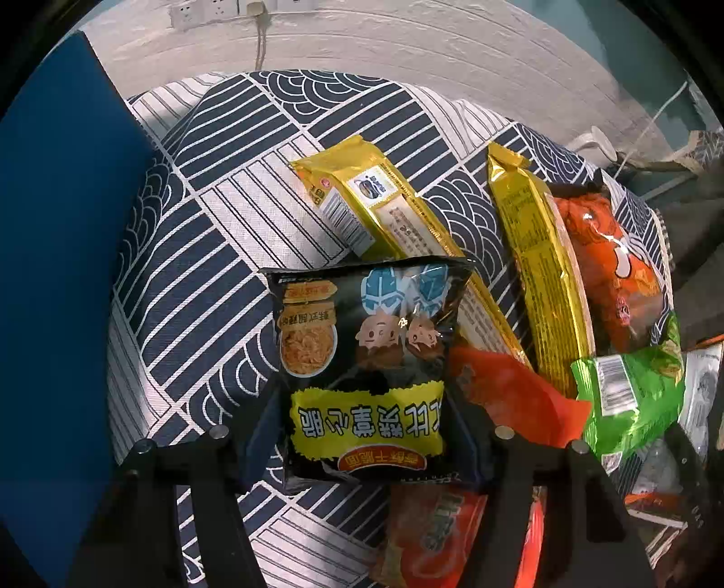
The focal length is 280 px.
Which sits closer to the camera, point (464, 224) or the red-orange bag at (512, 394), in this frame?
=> The red-orange bag at (512, 394)
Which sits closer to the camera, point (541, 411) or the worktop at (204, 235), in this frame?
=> Point (541, 411)
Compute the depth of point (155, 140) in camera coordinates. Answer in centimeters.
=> Around 12.3 cm
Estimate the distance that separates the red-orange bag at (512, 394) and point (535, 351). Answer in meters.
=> Around 0.058 m
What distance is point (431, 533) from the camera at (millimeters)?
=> Around 95 mm
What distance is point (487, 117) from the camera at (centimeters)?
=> Around 16.0 cm
